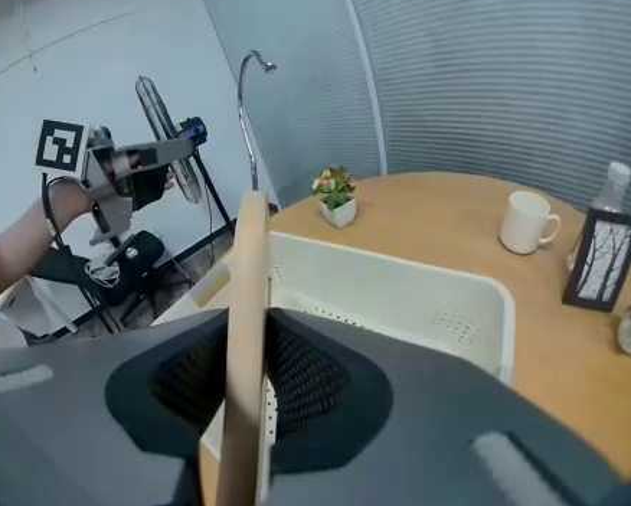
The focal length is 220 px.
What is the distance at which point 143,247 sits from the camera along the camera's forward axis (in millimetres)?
1257

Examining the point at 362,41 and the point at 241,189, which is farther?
the point at 241,189

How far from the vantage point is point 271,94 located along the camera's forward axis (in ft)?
3.662

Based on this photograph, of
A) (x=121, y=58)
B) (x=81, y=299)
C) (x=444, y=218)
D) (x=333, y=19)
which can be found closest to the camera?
(x=444, y=218)

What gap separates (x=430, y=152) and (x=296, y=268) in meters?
0.784

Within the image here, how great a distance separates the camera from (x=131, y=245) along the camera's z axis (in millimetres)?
1219

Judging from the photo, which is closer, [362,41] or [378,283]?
[378,283]

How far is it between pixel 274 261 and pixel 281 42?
1.168 meters

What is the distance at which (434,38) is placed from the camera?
0.487 metres

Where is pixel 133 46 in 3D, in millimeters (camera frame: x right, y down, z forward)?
(-1140, -1330, 688)

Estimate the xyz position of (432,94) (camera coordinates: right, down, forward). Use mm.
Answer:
(454, -528, 637)

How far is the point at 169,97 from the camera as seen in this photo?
1.032m

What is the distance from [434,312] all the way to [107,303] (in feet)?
5.907

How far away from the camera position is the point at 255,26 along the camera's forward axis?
790 mm

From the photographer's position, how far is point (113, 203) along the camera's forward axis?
176 millimetres

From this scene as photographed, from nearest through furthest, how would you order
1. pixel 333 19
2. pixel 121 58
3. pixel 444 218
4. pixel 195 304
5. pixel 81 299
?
1. pixel 195 304
2. pixel 444 218
3. pixel 333 19
4. pixel 121 58
5. pixel 81 299

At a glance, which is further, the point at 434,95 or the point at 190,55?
the point at 190,55

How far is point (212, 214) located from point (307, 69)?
131.1 centimetres

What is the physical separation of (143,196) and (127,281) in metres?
1.444

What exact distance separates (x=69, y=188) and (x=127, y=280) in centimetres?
147.2

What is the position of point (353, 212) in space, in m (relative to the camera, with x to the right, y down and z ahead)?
(0.097, -0.098, 0.547)

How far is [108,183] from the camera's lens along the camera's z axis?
0.158 metres

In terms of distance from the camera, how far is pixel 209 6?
78.8 cm
